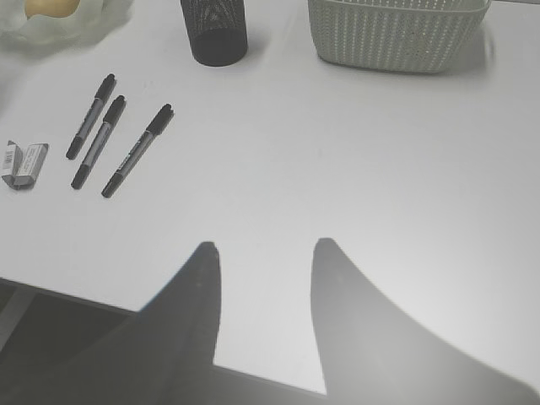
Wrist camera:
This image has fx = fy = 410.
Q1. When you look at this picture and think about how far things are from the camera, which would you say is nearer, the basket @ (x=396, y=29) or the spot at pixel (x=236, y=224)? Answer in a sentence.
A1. For the basket @ (x=396, y=29) versus the spot at pixel (x=236, y=224), closer to the camera is the spot at pixel (x=236, y=224).

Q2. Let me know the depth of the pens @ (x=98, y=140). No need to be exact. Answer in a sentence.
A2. The range from the camera to the pens @ (x=98, y=140) is 45 cm.

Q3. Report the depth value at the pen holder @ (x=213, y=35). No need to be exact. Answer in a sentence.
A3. The distance between the lens and the pen holder @ (x=213, y=35) is 49 cm.

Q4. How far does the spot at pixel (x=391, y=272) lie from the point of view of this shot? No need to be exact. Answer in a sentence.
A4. From where the picture was taken, the spot at pixel (x=391, y=272) is about 35 cm away.

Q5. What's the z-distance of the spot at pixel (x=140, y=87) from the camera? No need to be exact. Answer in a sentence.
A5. The photo places the spot at pixel (x=140, y=87) at a depth of 51 cm.

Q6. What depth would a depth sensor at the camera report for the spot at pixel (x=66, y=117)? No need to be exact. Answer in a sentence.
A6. The camera is separated from the spot at pixel (x=66, y=117) by 49 cm.

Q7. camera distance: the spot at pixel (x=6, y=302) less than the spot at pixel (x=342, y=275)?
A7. nope

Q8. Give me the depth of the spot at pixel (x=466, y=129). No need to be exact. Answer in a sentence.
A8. In this image, the depth of the spot at pixel (x=466, y=129) is roughly 44 cm.

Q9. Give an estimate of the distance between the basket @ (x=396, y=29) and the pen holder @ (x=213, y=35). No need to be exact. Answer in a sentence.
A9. From the basket @ (x=396, y=29) to the pen holder @ (x=213, y=35) it is 21 cm.

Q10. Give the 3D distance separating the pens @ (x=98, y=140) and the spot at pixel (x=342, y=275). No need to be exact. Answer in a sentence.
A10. Measured point to point, the pens @ (x=98, y=140) and the spot at pixel (x=342, y=275) are 41 cm apart.

